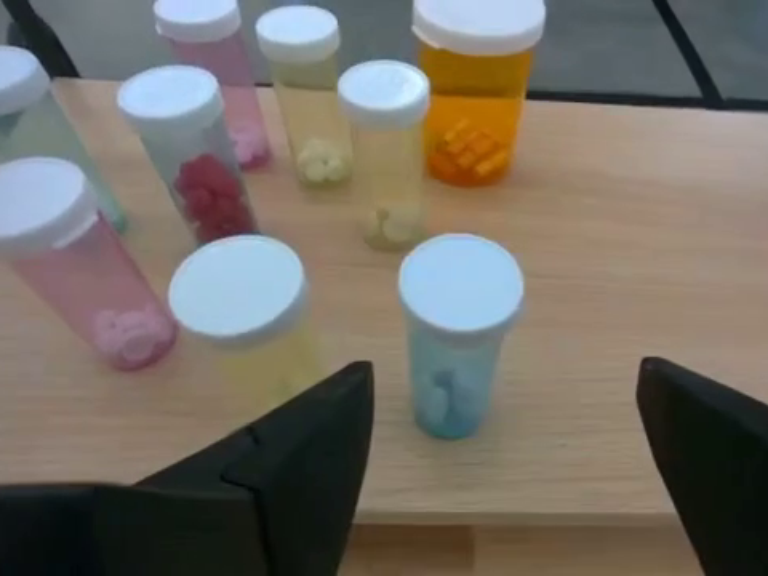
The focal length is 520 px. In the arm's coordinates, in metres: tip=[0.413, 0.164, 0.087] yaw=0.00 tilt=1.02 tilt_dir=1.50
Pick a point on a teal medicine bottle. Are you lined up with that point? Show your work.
Teal medicine bottle: pixel (458, 336)
Spot straight below the gripper: (475, 464)
Offset right in the image ≈ -0.011 m
Offset up in the image ≈ 0.004 m
Image right, in the arm's axes = (cos(yaw), sin(yaw)) = (cos(0.00), sin(0.00)) = (1.000, 0.000)
Image up, in the arm's axes = (-sin(yaw), cos(yaw)) = (0.000, 1.000)
Move = offset right * image right + offset up * image up = -0.011 * (1.000, 0.000) + 0.004 * (0.000, 1.000) = (-0.011, 0.004) m
New position = tip + move = (0.413, 0.164) + (-0.011, 0.004) = (0.402, 0.168) m
Distance to move = sqrt((-0.011)^2 + 0.004^2) = 0.012 m
Lined up (within 0.02 m)? 0.012 < 0.02, so yes
